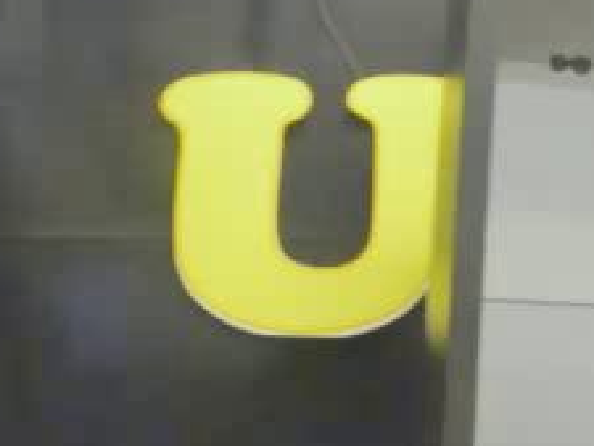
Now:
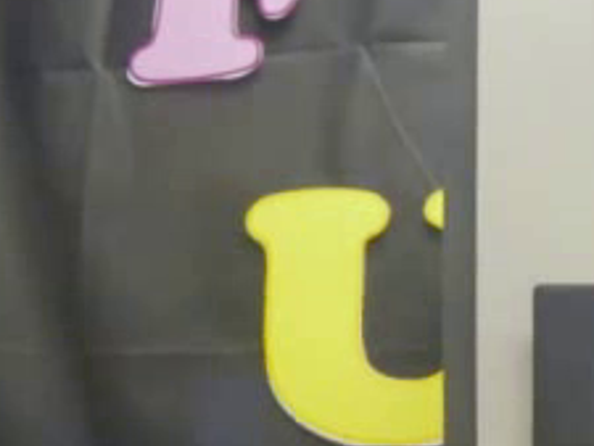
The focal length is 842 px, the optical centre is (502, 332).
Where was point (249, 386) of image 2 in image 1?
[154, 272]
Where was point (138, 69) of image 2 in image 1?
out of view
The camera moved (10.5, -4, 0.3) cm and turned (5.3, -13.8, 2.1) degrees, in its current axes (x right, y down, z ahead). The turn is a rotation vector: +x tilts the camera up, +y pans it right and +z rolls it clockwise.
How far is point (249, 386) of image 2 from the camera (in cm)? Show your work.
Match in image 1: (154, 272)
Lens distortion: too large to triangulate
Depth ~ 74.7 cm
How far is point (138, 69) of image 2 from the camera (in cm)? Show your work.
Match in image 1: out of view, so can't triangulate
Depth ~ 75.1 cm
